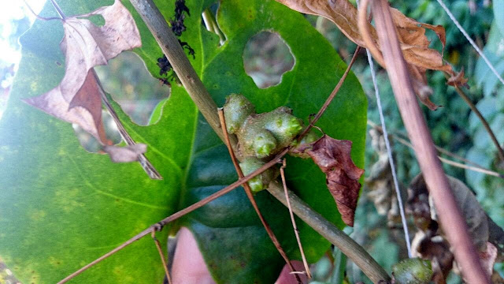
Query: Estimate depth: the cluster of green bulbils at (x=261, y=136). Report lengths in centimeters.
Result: 22.3 cm
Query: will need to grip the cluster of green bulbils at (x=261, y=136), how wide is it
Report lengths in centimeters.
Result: 3.2 cm
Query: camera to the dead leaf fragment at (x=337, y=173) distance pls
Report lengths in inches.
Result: 8.8 in
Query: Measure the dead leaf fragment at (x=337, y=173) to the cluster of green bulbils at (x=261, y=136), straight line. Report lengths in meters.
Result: 0.030 m
